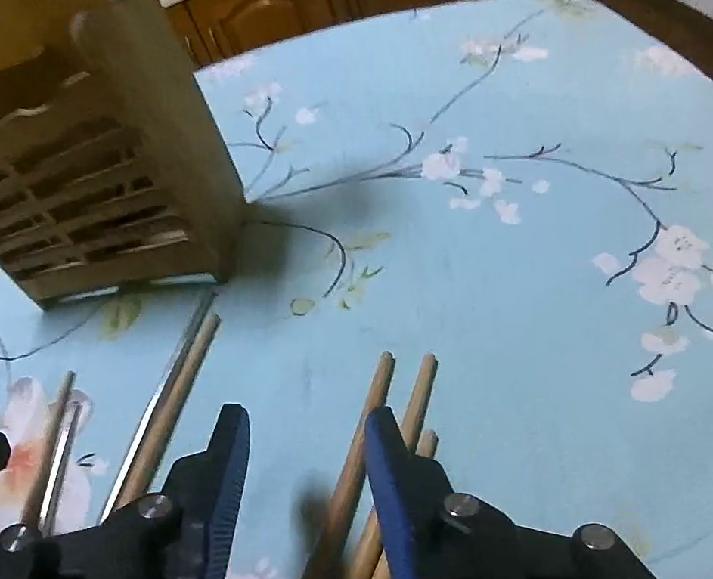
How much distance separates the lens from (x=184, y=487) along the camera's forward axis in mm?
84

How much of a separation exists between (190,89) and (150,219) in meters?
0.065

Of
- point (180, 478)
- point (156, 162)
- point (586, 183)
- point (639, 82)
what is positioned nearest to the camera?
point (180, 478)

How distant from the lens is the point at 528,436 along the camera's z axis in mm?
134

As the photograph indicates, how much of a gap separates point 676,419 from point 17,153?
0.274 meters

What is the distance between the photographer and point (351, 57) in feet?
1.185

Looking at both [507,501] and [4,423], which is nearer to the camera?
[507,501]

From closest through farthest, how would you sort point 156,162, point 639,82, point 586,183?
point 156,162
point 586,183
point 639,82

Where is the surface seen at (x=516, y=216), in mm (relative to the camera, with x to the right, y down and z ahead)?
(71, -32, 196)

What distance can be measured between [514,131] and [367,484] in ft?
0.650

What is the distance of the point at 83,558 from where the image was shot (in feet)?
0.199

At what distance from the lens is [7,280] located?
0.927 ft

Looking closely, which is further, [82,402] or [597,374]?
[82,402]

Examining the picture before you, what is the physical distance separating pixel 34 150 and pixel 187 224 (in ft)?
0.258

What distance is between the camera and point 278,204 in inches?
9.68

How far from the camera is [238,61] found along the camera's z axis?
0.433 m

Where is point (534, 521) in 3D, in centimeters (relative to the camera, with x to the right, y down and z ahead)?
(5.3, 6.6, 11.6)

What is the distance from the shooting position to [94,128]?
154mm

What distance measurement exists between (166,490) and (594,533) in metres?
0.084

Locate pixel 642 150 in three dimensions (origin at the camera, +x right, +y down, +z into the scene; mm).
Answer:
(153, -73, 206)

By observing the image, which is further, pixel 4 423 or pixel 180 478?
pixel 4 423

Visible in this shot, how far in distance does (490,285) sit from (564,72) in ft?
0.655

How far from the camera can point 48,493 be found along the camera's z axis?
155 millimetres
